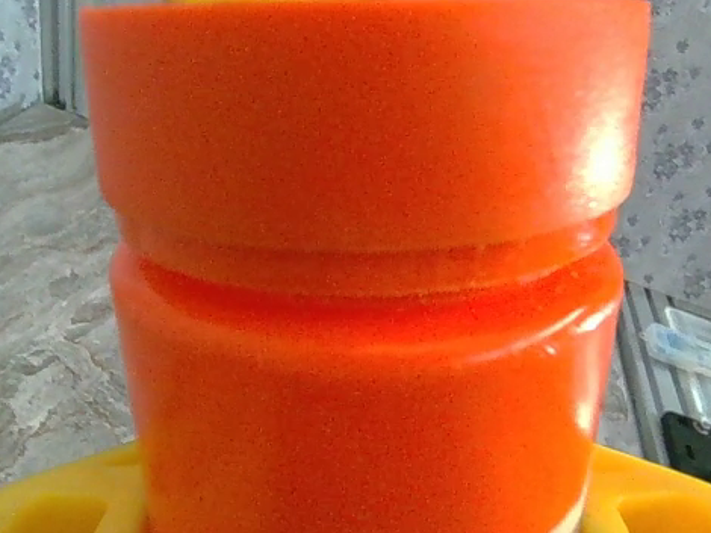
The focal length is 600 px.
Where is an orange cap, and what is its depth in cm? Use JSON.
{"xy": [363, 127], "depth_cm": 3.8}
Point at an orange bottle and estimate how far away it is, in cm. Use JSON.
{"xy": [366, 193], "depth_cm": 4.0}
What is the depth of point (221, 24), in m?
0.037
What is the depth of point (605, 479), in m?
0.071
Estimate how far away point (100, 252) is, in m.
0.530
